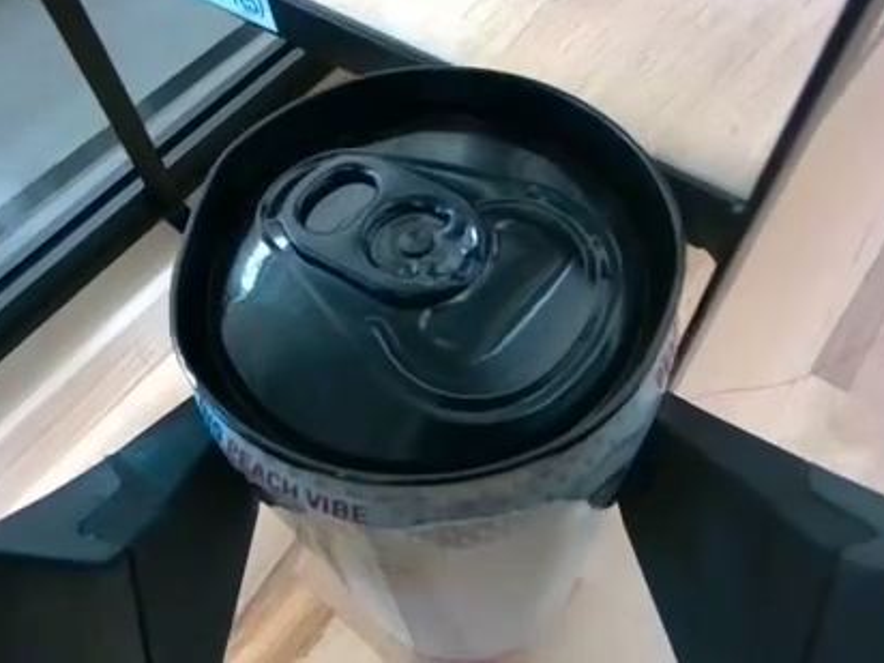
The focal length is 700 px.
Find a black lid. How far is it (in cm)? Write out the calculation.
Pixel: (419, 286)
Edge pixels: (177, 272), (676, 272)
Apparent size = 676 − 177 = 499 px
Actual size ≈ 5.9 cm
Depth = focal length × actual size / apparent size = 700 × 5.9 / 499 = 8.3 cm
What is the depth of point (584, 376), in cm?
7.4
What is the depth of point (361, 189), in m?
0.088
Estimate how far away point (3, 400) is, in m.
0.257
